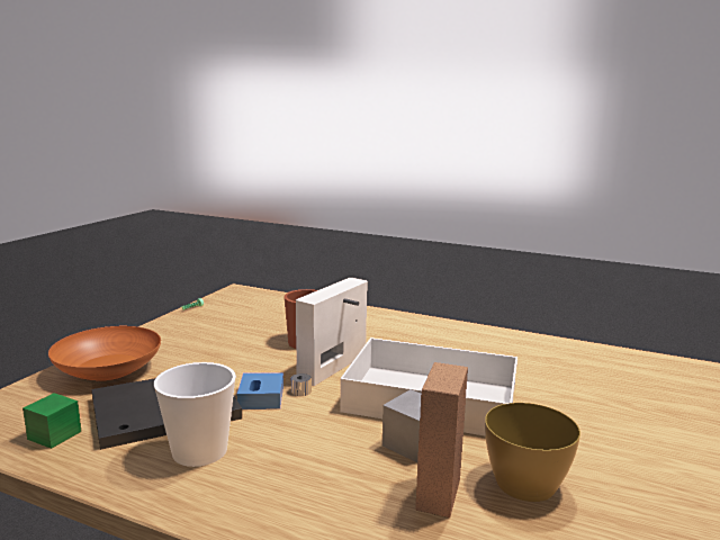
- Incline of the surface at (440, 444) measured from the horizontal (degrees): 90
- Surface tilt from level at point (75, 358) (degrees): 36
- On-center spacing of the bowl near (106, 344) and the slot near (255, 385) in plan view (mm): 247
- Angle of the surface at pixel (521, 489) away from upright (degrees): 20
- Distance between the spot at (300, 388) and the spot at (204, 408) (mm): 204
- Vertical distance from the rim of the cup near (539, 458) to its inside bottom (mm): 66
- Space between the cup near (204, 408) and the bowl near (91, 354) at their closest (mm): 164
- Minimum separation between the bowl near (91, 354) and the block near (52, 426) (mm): 74
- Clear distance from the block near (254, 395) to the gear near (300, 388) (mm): 12
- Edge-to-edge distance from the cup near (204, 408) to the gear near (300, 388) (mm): 133
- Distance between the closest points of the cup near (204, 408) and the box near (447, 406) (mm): 216
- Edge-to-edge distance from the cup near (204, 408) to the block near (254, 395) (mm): 66
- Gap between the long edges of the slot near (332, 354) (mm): 22
